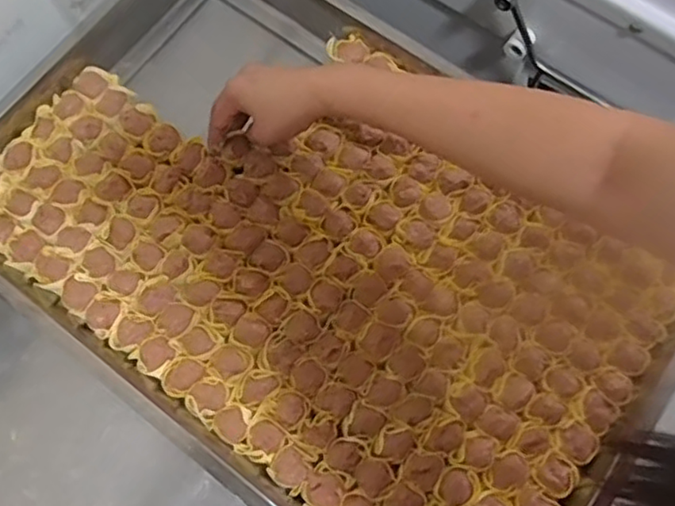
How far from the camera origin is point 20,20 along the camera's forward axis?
0.572 meters

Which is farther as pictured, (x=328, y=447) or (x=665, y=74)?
(x=665, y=74)

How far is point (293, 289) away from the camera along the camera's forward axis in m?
0.523

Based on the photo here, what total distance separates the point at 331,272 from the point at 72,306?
0.215 metres

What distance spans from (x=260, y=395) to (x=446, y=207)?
22.0 centimetres

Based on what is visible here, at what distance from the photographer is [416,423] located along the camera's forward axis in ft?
1.622

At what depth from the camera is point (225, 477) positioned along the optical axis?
1.513 feet

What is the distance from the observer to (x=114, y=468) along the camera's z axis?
51.3 centimetres

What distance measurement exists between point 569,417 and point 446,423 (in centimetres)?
9.4

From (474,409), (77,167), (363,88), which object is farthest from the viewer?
(77,167)

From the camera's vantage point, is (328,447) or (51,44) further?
(51,44)

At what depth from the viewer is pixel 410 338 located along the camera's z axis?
51.1 cm

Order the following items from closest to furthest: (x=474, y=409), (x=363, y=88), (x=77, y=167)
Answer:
1. (x=363, y=88)
2. (x=474, y=409)
3. (x=77, y=167)

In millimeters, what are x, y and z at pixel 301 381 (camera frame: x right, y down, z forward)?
(-28, 102, 504)

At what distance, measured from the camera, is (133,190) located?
1.804 feet

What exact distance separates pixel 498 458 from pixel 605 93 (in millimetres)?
391

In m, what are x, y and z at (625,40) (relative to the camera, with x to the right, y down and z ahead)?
(0.259, -0.192, 0.565)

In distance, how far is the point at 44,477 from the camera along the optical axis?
1.676 ft

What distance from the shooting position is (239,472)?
0.472 metres

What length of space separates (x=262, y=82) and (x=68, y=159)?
201 mm

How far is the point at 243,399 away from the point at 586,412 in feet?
0.870

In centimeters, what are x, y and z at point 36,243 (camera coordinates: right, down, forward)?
(-25.5, -0.8, 53.2)
